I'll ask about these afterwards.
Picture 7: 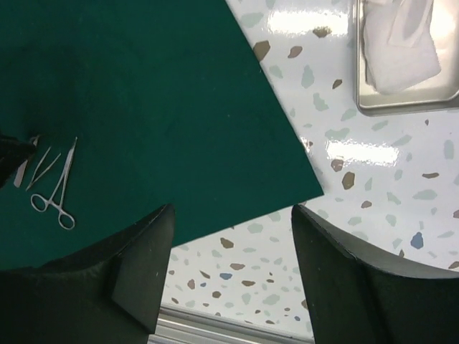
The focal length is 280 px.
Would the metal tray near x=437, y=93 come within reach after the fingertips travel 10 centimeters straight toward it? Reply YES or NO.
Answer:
NO
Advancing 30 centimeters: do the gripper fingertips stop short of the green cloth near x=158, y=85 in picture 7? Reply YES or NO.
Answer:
NO
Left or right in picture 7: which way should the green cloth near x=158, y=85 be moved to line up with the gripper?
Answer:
Right
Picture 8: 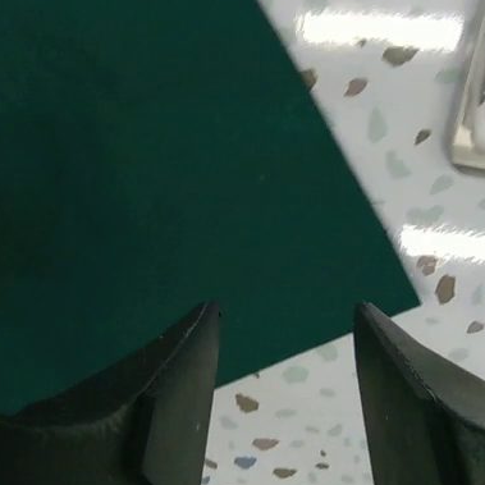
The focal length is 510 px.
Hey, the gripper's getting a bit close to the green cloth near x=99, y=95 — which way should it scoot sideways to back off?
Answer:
Right
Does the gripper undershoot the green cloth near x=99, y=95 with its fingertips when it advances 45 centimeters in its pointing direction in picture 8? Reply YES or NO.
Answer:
NO
